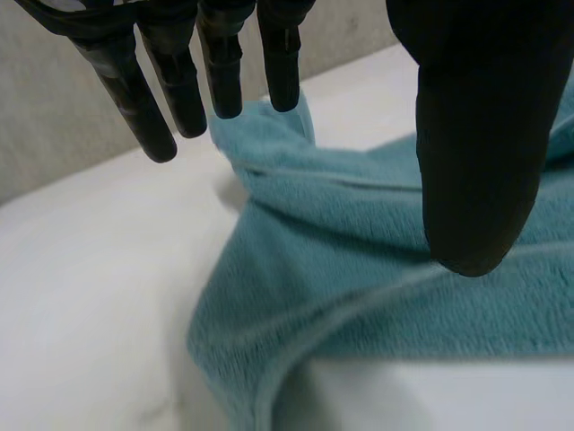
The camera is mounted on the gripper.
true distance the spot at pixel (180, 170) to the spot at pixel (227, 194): 5.1 inches
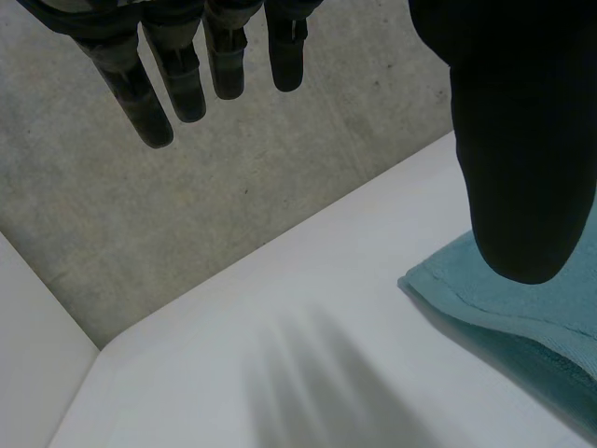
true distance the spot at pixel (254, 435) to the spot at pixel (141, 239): 16.2 inches
